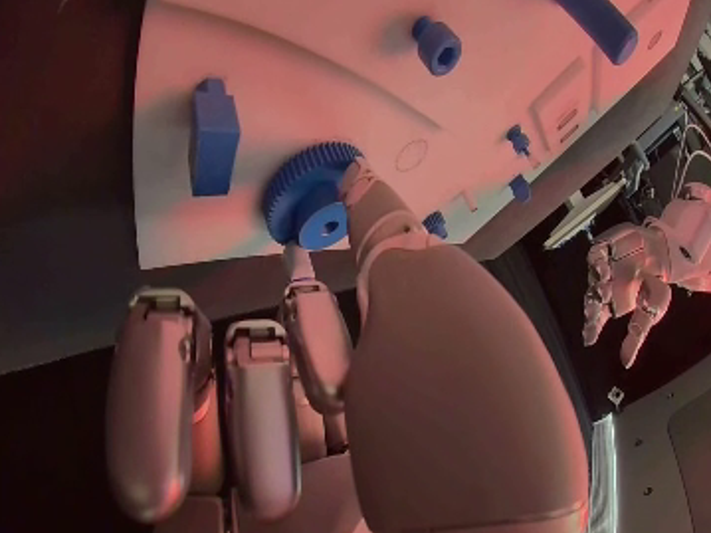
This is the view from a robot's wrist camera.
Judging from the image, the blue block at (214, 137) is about 1.2 inches long.
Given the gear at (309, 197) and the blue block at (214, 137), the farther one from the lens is the gear.
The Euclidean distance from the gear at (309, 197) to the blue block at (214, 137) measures 2.4 inches.
